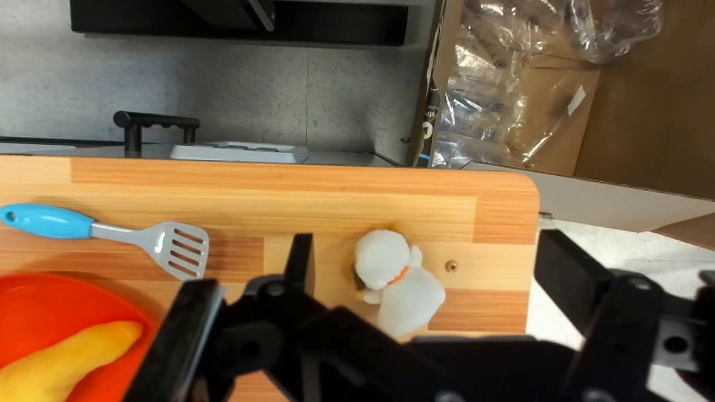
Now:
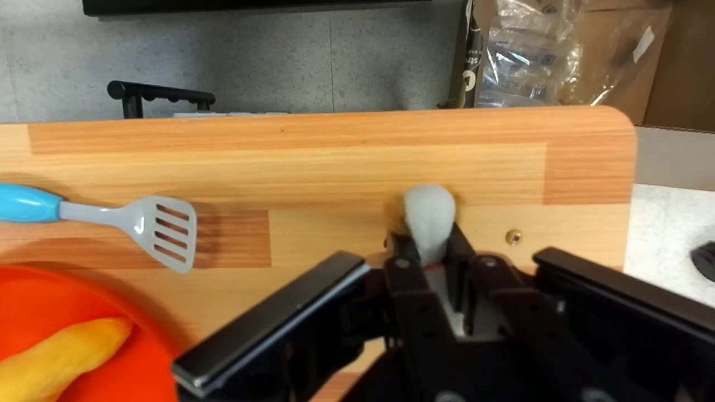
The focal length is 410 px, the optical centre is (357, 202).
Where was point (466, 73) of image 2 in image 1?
[425, 124]
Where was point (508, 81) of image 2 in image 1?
[463, 123]
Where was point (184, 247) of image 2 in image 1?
[196, 264]
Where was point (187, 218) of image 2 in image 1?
[201, 241]
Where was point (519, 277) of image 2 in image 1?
on the gripper
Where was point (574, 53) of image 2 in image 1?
[520, 103]
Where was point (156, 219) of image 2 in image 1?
[173, 240]
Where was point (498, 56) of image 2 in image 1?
[455, 101]
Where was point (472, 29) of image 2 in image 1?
[431, 88]
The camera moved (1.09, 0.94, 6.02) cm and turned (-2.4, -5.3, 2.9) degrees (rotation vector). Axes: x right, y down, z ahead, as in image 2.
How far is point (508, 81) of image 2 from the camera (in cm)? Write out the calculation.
In image 1: (463, 123)
Lens distortion: small
Corrected for the turn = (463, 123) rotated by (2.4, 5.3, -2.9) degrees = (501, 96)
Disparity in y = 96 - 81 = 15 px
Pixels from centre = 96 - 202 = -106 px
Depth = (focal length * move down - pixels from centre * move ahead) / disparity = (410 * 0.94 - (-106) * 6.02) / 15 = (385.4 - (-638.12)) / 15 = 1023.52 / 15 = 68.2 cm
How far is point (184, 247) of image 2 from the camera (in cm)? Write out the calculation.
In image 1: (196, 264)
Lens distortion: small
Corrected for the turn = (196, 264) rotated by (2.4, 5.3, -2.9) degrees = (242, 252)
Disparity in x = 242 - 184 = 58 px
Pixels from centre = 242 - 357 = -115 px
Depth = (focal length * move right - pixels from centre * move ahead) / disparity = (410 * 1.09 - (-115) * 6.02) / 58 = (446.9 - (-692.3)) / 58 = 1139.2 / 58 = 19.6 cm
